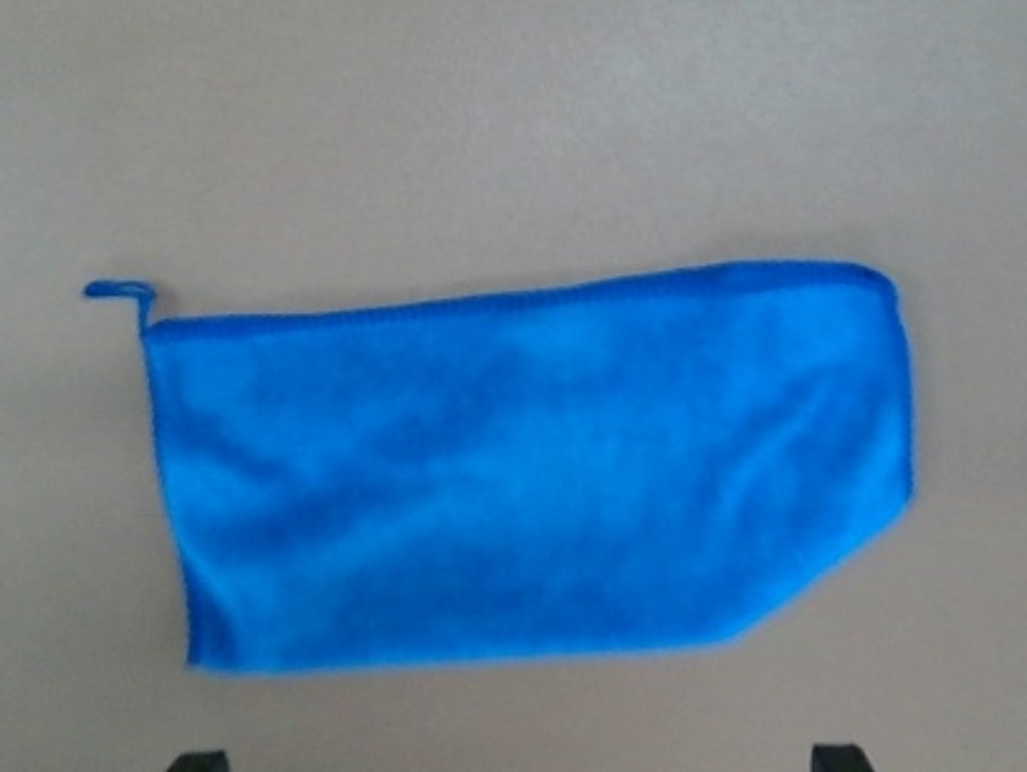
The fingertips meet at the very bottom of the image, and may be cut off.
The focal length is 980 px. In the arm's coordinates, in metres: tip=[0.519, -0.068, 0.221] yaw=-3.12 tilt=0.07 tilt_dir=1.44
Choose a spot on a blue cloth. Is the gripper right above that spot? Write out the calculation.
Blue cloth: pixel (623, 461)
Spot straight below the gripper: (561, 454)
Gap right in the picture ≈ 0.025 m
Gap up in the picture ≈ -0.003 m
Picture right, in the arm's axes = (cos(yaw), sin(yaw)) = (cos(-3.12), sin(-3.12)) = (-1.000, -0.022)
Picture up, in the arm's axes = (-sin(yaw), cos(yaw)) = (0.022, -1.000)
Move = gap right × picture right + gap up × picture up = 0.025 × (-1.000, -0.022) + (-0.003) × (0.022, -1.000) = (-0.025, 0.002) m
New position = tip + move = (0.519, -0.068) + (-0.025, 0.002) = (0.494, -0.066) m
Length of the move = √((-0.025)² + 0.002²) = 0.025 m
Lined up (within 0.02 m)? 0.025 ≥ 0.02, so no
